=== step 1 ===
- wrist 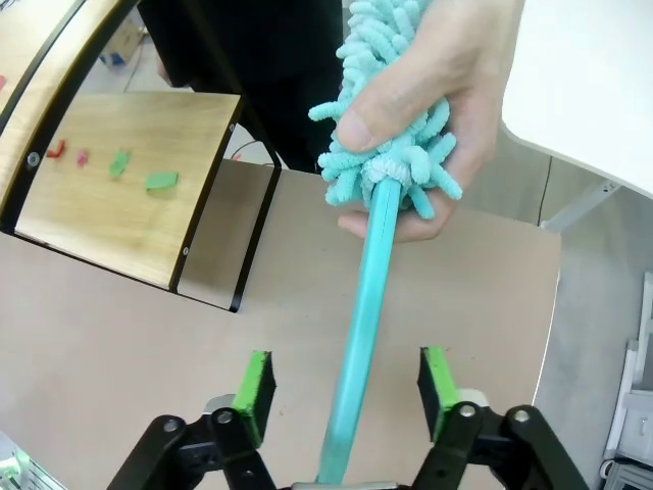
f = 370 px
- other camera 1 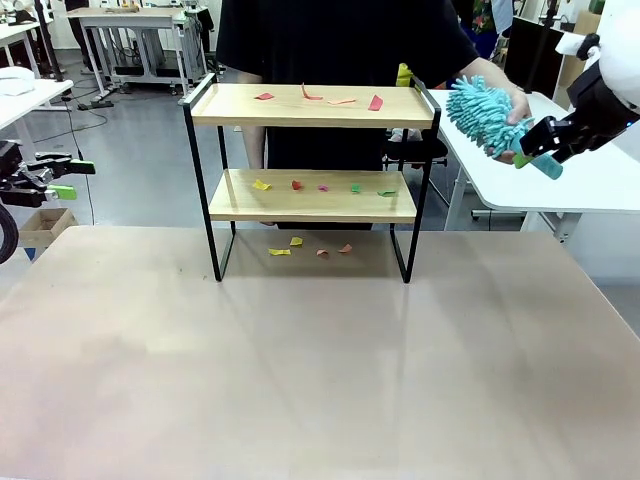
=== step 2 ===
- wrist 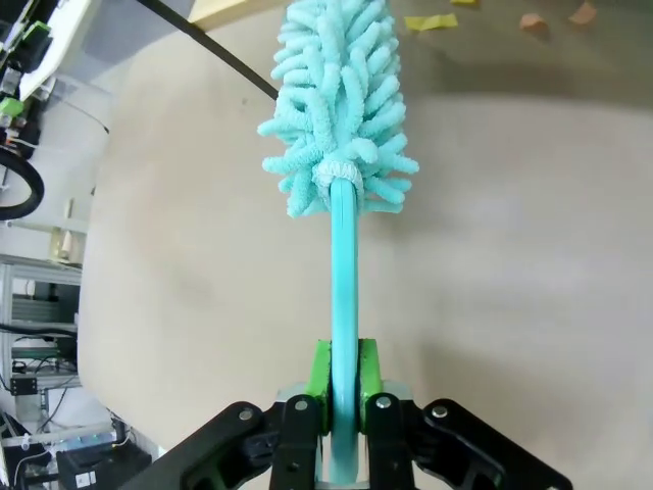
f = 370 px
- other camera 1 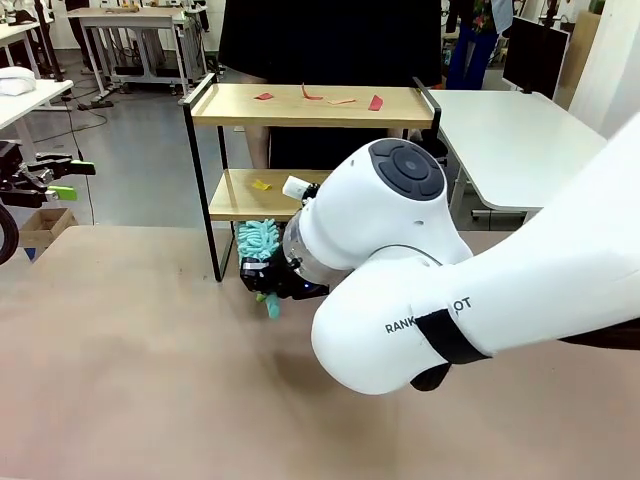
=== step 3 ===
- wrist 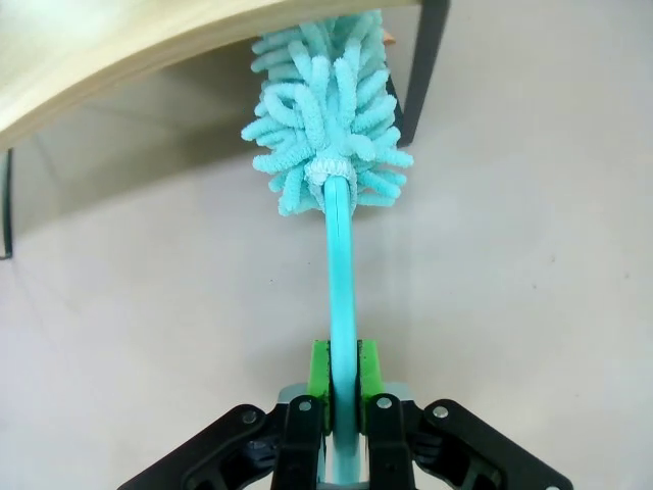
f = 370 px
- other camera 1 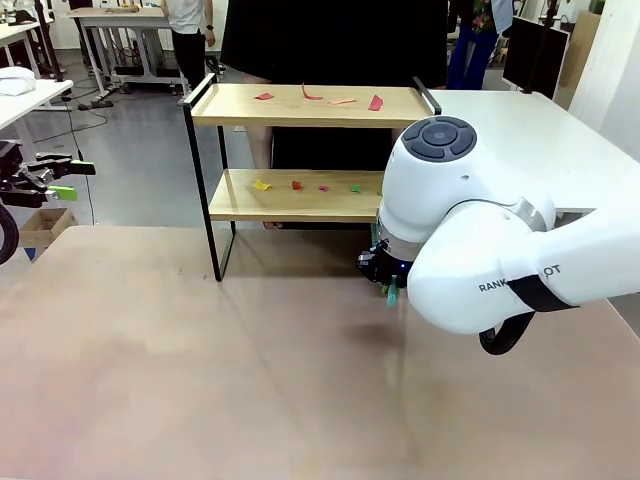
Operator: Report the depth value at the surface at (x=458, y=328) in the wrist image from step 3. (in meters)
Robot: approx. 0.246 m
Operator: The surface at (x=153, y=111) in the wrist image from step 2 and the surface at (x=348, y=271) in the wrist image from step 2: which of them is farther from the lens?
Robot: the surface at (x=153, y=111) in the wrist image from step 2
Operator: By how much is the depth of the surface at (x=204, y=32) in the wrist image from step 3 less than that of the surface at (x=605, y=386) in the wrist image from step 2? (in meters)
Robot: 0.099 m
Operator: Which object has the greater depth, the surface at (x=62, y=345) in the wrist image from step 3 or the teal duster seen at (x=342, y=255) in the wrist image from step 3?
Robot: the surface at (x=62, y=345) in the wrist image from step 3
